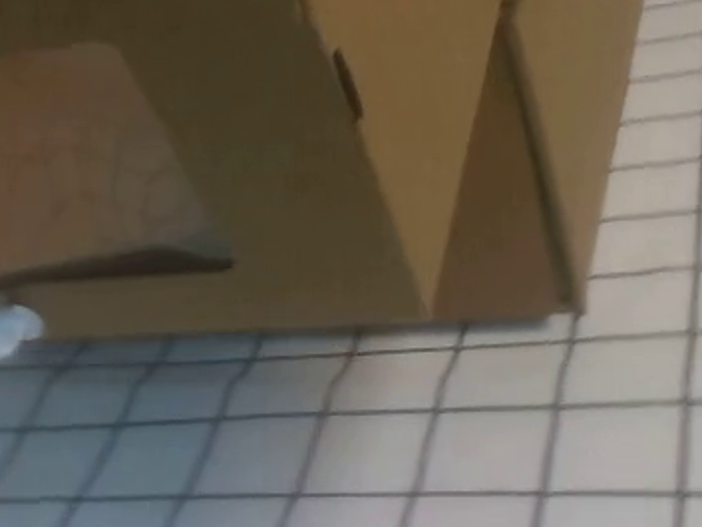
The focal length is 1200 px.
Where along the depth axis is point (472, 303), counting from the camera? [centimetres] No need to be exact. Format: JSON
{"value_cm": 50}
Point (243, 524) and point (24, 450): which one is nearer to the camera? Format: JSON
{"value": "point (243, 524)"}
Please tell me the depth of point (209, 416) as seen from the camera. [centimetres] No need to be exact. Format: JSON
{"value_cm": 51}
Which sits closer to the camera, point (223, 448) or point (122, 164), in this frame? Format: JSON
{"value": "point (122, 164)"}
What's the camera depth reading for point (309, 380)? [centimetres] No need to be exact. Format: JSON
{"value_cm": 51}
